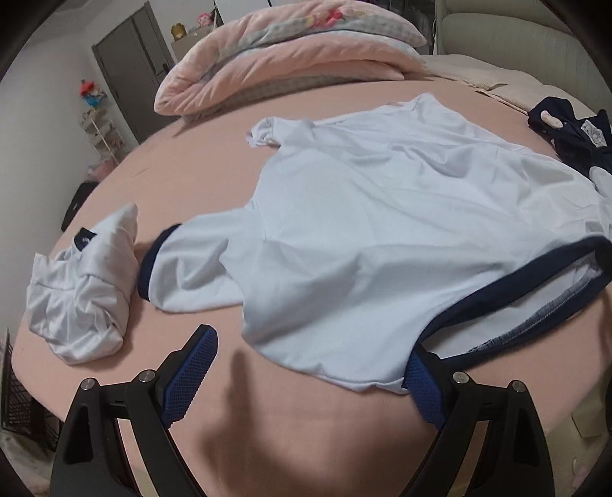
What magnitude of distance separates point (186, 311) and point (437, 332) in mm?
168

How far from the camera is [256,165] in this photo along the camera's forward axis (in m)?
0.300

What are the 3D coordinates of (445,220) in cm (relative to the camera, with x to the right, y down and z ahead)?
(9.7, -2.8, 13.7)

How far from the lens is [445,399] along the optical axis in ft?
0.190

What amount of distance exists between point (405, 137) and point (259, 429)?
12.51 inches

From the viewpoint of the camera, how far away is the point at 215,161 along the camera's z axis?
36.3 centimetres

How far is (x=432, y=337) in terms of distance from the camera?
0.104 metres

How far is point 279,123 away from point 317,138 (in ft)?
0.291

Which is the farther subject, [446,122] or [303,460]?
[446,122]

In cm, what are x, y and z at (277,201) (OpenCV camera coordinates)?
(-1.9, -4.5, 17.4)

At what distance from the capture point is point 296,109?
0.462 meters

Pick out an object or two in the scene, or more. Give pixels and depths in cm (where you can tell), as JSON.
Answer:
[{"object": "folded white garment", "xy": [84, 291]}, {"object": "navy cuff", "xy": [147, 267], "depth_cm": 16.5}, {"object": "pink bed sheet", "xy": [199, 172], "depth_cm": 35.1}]

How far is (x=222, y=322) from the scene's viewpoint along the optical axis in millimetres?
149

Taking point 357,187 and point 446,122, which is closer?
point 357,187

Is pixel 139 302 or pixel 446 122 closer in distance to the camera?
pixel 139 302

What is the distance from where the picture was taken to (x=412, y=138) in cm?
23.8

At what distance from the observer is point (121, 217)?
19.2cm

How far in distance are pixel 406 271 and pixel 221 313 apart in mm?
121
